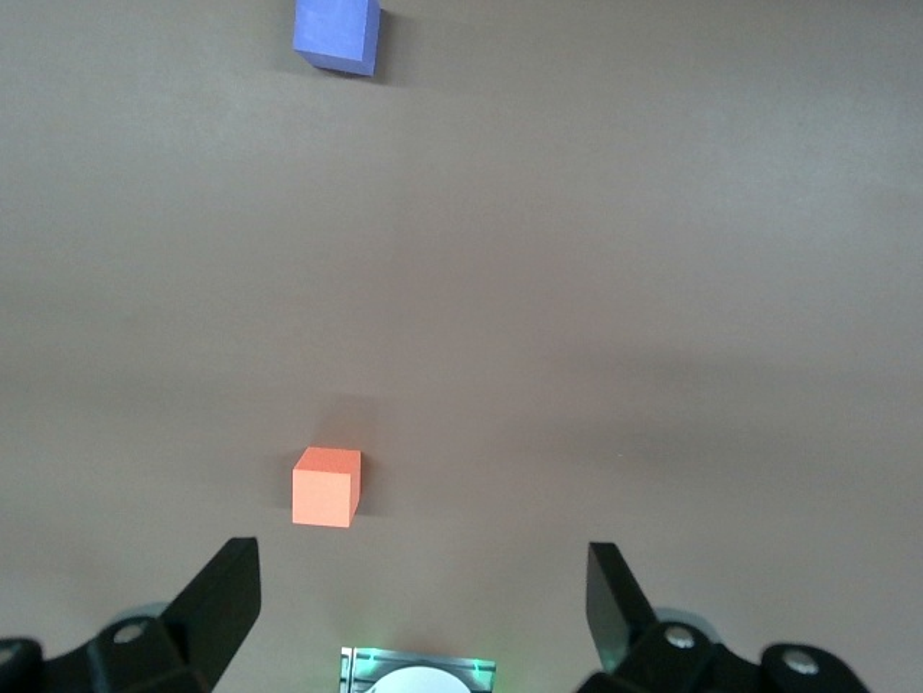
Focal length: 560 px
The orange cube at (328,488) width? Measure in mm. 75 millimeters.
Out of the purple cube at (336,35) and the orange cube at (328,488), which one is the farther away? The orange cube.
